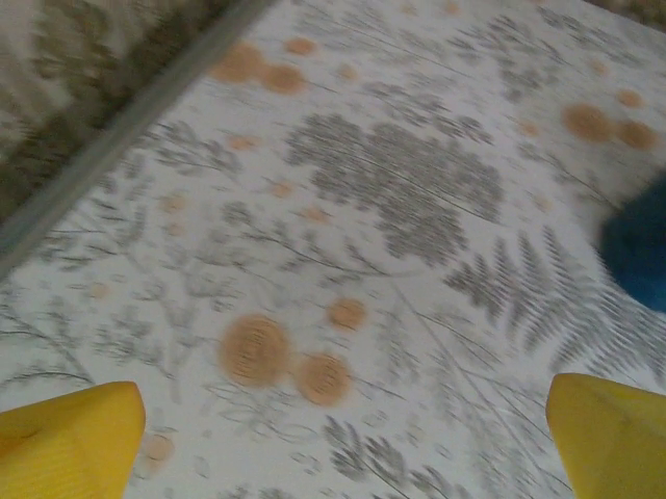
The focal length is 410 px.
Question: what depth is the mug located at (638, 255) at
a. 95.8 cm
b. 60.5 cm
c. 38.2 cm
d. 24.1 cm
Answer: d.

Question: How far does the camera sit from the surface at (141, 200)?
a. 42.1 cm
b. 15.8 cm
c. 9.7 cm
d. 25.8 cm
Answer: d.

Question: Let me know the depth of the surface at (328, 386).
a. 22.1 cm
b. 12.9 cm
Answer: a.

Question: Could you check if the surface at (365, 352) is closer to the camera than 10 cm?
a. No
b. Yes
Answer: a.

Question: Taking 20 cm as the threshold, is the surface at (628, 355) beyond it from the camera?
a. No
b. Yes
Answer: b.

